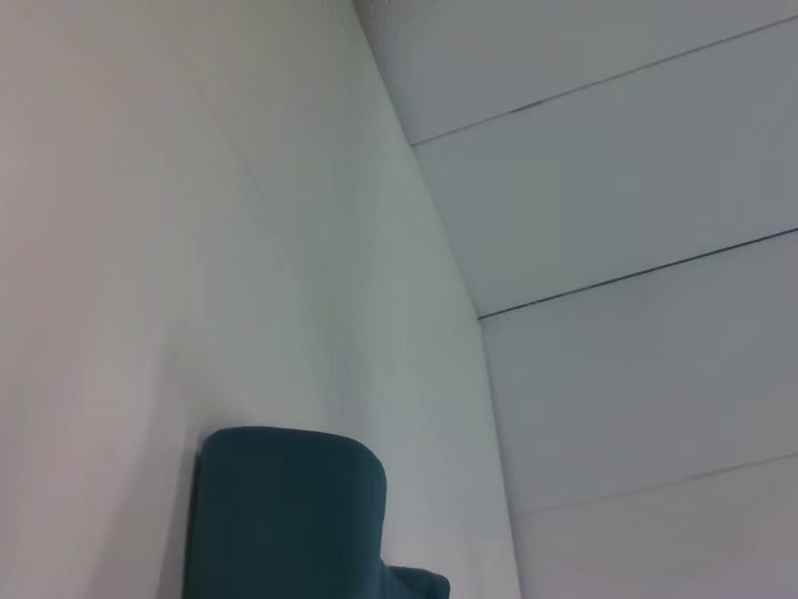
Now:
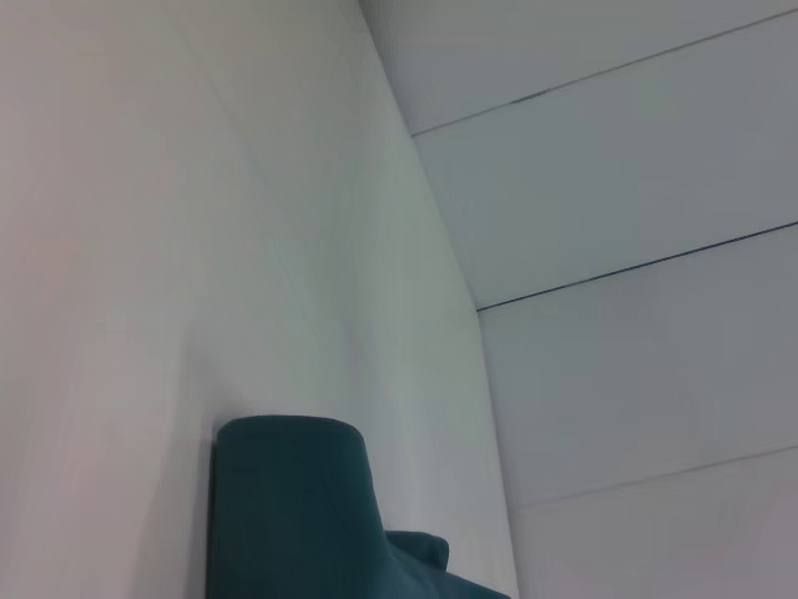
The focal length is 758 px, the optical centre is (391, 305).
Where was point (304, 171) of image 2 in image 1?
[297, 183]
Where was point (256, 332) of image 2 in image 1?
[244, 343]
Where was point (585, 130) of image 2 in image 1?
[584, 138]
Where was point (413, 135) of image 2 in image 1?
[412, 145]
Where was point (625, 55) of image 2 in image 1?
[623, 63]
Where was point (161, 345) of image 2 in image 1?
[144, 357]
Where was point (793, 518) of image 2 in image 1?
[797, 525]
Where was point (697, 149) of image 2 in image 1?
[697, 155]
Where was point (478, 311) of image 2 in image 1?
[479, 318]
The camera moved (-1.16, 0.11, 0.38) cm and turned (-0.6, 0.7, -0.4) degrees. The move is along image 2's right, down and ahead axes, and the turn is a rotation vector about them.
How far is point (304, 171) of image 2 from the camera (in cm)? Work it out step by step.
Same point in image 1: (297, 183)
Lens distortion: small
With the camera's turn undone = (297, 183) rotated by (0.6, -0.7, 0.4) degrees = (288, 174)
Disparity in x = 288 − 304 = -16 px
Pixels from centre = 288 − 391 = -103 px
Depth = (focal length × move right − pixels from centre × move ahead) ÷ disparity = (758 × (-1.16) − (-103) × 0.38) ÷ (-16) = (-879.28 − (-39.14)) ÷ (-16) = -840.14 ÷ (-16) = 52.5 cm
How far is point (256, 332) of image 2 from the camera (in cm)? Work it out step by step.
Same point in image 1: (244, 343)
Lens distortion: small
With the camera's turn undone = (244, 343) rotated by (0.6, -0.7, 0.4) degrees = (234, 334)
Disparity in x = 234 − 256 = -22 px
Pixels from centre = 234 − 391 = -157 px
Depth = (focal length × move right − pixels from centre × move ahead) ÷ disparity = (758 × (-1.16) − (-157) × 0.38) ÷ (-22) = (-879.28 − (-59.66)) ÷ (-22) = -819.62 ÷ (-22) = 37.3 cm
